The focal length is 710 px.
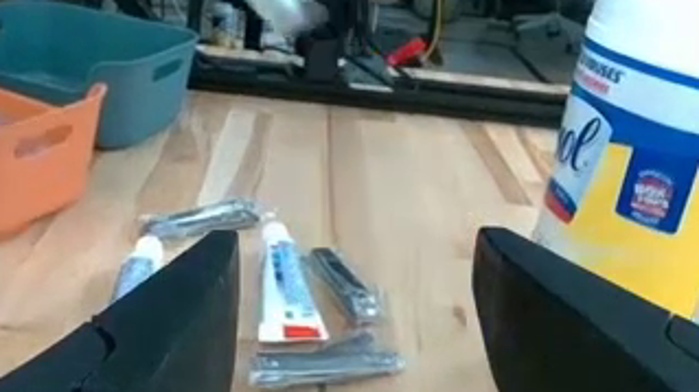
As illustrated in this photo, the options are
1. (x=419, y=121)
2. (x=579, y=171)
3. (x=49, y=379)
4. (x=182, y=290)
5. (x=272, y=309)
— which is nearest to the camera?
(x=49, y=379)

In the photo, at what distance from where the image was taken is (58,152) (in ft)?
1.42

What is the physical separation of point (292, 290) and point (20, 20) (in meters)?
0.43

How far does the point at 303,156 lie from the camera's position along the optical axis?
61.3cm

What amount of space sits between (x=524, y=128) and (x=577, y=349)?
2.305 feet

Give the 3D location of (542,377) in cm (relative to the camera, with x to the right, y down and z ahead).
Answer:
(2.3, 2.1, 8.7)

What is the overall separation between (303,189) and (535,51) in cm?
371.9

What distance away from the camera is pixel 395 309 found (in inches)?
16.47

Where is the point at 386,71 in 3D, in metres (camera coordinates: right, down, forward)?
(0.041, -0.140, 0.794)

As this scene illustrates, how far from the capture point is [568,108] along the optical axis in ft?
0.99

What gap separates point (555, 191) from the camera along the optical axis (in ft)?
1.00

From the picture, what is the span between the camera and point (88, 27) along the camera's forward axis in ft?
2.14

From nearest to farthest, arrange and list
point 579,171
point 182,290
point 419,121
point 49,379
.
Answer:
point 49,379, point 182,290, point 579,171, point 419,121

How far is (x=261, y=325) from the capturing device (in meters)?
0.38

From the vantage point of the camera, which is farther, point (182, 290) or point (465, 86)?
point (465, 86)

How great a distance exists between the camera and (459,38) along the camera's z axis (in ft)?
13.53

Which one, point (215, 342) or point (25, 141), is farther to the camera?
point (25, 141)

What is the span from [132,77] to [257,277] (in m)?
0.21

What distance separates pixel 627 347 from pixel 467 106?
2.320 ft

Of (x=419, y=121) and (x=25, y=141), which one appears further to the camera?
(x=419, y=121)

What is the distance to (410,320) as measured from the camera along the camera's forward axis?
41.1 cm

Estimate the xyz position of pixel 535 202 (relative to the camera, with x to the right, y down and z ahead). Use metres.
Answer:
(0.149, 0.004, 0.585)

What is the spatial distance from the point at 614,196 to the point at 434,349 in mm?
150
